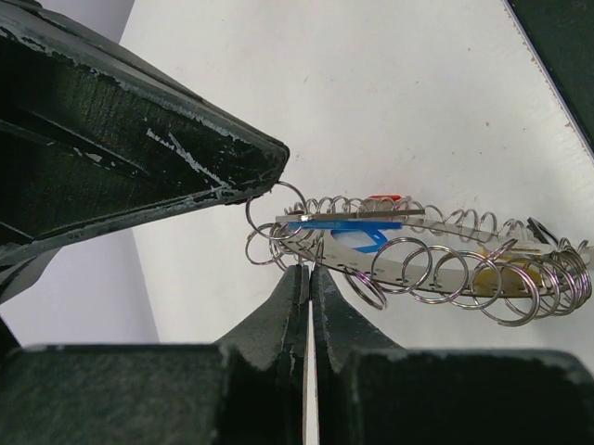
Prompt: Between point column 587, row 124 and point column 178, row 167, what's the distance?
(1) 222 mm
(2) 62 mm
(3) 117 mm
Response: (1) 222 mm

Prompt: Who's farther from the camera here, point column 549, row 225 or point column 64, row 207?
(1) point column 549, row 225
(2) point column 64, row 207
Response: (1) point column 549, row 225

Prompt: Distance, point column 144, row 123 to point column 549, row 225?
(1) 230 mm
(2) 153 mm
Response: (1) 230 mm

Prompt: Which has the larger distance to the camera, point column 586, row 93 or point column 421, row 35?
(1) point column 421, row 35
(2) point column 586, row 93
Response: (1) point column 421, row 35

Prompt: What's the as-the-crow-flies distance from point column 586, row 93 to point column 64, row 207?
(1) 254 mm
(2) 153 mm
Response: (1) 254 mm

